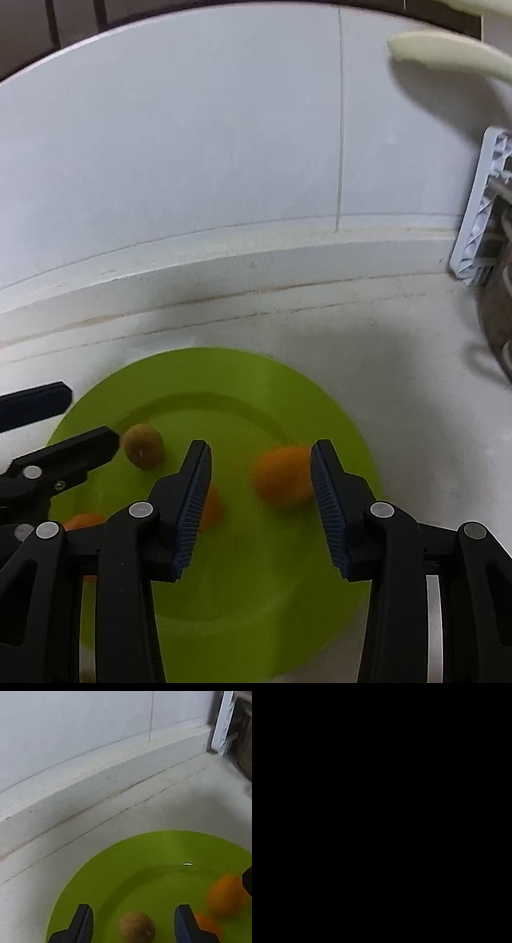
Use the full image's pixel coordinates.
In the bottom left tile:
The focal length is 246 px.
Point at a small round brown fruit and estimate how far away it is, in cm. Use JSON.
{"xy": [137, 929], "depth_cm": 17.0}
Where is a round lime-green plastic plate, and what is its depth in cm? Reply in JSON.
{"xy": [93, 880], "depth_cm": 20.4}
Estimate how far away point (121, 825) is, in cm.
27.2
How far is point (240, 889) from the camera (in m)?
0.18
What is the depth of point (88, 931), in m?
0.11
